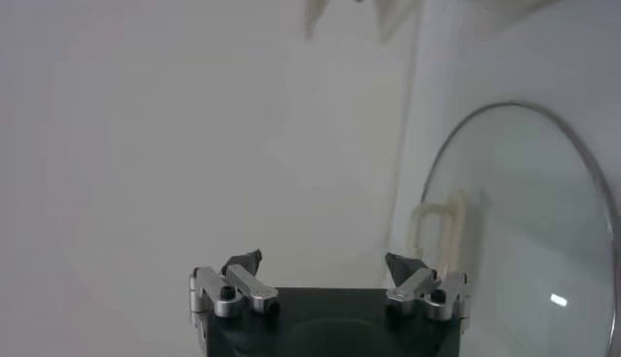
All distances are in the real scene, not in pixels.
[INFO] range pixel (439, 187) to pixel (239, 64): 37 centimeters.
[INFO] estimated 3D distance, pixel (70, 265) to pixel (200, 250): 24 centimeters.
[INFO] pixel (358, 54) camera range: 53 centimeters.
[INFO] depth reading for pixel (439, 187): 40 centimeters.
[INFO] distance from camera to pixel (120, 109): 53 centimeters.
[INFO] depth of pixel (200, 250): 57 centimeters.
